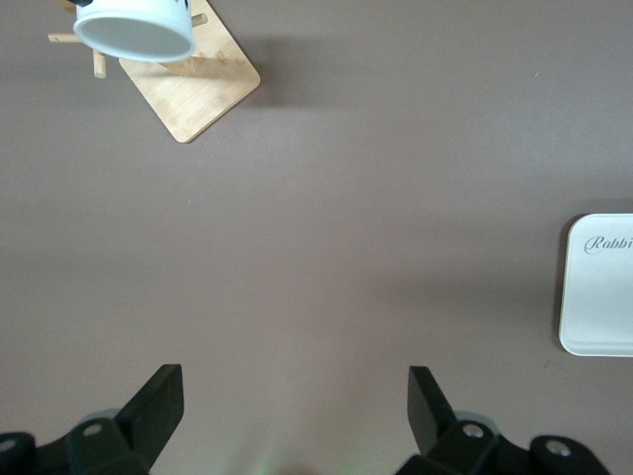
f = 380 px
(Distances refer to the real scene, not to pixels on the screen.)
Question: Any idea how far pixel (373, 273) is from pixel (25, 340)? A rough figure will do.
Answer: 0.62 m

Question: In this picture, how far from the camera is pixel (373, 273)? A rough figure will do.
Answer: 0.60 m

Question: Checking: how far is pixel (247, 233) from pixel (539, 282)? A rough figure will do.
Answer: 0.45 m

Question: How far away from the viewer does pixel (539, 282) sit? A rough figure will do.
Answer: 0.58 m

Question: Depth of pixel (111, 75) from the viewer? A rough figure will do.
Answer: 0.58 m

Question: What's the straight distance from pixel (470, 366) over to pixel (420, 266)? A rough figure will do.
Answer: 0.18 m

